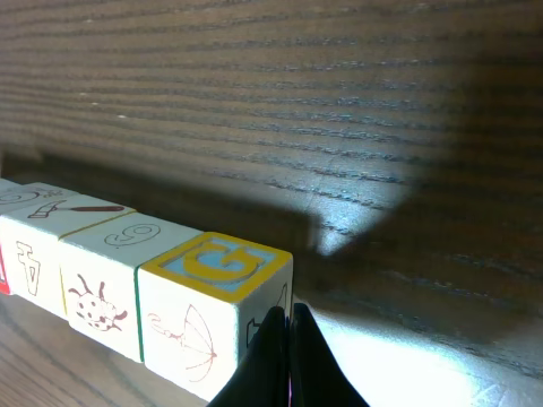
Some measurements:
### Between the spot at pixel (112,332) and the spot at pixel (164,198), which is nearer the lens?
Pretty sure it's the spot at pixel (112,332).

### Distance of the spot at pixel (155,294) from the lens?
Close to 86 mm.

### Is the spot at pixel (111,50) nearer the camera than the spot at pixel (372,146), or is it the reverse?
The spot at pixel (372,146) is closer.

### Where along the depth axis is the spot at pixel (223,139), counting from the camera?
104 mm.

### How much distance separates the camera from the spot at pixel (173,36)?
About 104 mm from the camera.

### How far is the spot at pixel (164,198) to the spot at pixel (372,146)?
Around 70 mm.

